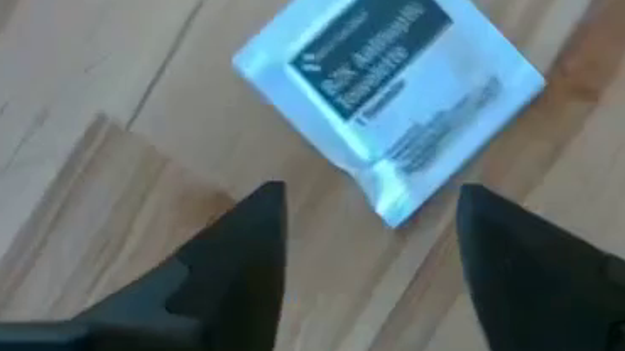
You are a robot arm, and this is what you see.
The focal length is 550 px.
(1) If the gripper moves 0.01 metres in the direction it points, is it still short of the white antiseptic towelette packet, or not? Answer yes or no.
Solution: Yes
(2) hand lined up w/ the white antiseptic towelette packet to within 0.01 metres? Answer yes or no.
Solution: No
